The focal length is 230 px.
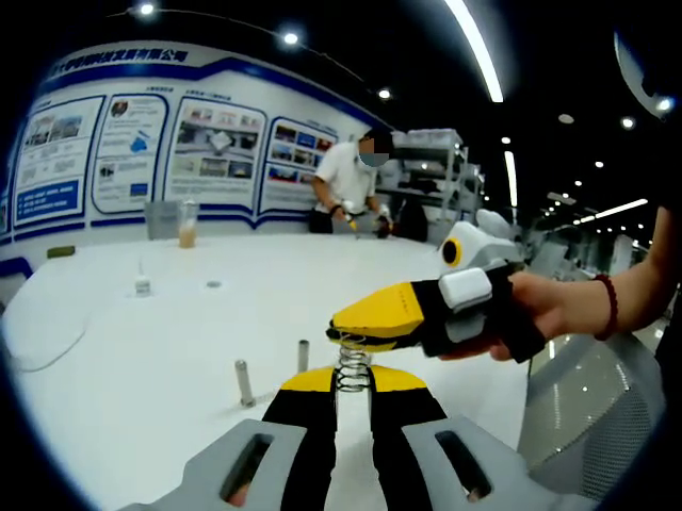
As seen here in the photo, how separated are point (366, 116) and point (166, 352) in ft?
11.623

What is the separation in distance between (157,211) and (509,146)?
546.0 cm

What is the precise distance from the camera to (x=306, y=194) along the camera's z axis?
2618mm

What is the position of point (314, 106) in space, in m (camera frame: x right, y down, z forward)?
(-0.384, -1.867, 2.261)

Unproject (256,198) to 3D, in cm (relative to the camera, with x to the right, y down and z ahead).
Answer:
(-94.7, -65.4, 217.4)

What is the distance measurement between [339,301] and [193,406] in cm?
36.1

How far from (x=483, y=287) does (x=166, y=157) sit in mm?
2260

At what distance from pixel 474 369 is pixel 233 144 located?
2.370m

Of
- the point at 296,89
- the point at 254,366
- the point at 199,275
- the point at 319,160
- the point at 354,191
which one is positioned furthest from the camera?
the point at 319,160

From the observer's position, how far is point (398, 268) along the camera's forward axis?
0.843m

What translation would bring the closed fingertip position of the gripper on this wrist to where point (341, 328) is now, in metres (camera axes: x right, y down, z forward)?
(-0.006, -0.022, 0.003)

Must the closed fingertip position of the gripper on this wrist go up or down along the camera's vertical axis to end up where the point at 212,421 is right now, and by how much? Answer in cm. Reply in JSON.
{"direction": "down", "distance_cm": 9.7}

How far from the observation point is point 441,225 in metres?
2.272

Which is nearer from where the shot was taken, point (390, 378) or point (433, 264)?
point (390, 378)

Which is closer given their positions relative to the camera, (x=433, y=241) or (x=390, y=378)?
(x=390, y=378)

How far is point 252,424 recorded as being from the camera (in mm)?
55

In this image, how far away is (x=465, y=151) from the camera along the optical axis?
2260 mm

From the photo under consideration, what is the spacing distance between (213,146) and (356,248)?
67.70 inches

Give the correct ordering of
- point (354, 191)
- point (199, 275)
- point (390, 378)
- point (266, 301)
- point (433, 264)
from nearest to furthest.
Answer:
point (390, 378), point (266, 301), point (199, 275), point (433, 264), point (354, 191)

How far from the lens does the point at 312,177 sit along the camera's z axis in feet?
8.523

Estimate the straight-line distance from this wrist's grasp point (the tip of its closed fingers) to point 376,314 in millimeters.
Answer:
32

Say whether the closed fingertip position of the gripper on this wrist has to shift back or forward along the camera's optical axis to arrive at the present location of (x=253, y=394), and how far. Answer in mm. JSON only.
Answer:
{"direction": "forward", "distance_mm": 85}

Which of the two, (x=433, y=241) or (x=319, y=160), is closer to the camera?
(x=433, y=241)

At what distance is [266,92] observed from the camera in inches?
70.22

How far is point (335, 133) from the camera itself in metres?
2.608

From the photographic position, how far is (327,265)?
74.6 centimetres

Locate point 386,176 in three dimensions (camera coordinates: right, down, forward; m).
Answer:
(0.512, -1.092, 2.738)
